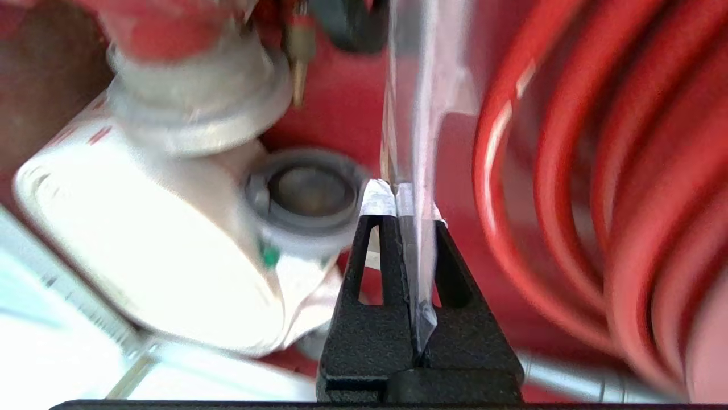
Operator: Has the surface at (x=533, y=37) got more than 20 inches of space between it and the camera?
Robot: No.
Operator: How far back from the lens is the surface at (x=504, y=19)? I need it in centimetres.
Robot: 22.4 centimetres.
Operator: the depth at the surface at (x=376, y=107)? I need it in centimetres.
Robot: 30.2 centimetres.
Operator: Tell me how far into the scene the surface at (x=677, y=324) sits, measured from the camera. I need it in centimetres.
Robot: 17.0 centimetres.
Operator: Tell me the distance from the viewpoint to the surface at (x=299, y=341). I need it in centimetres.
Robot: 45.6 centimetres.
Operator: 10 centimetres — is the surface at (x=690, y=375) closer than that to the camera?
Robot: No.
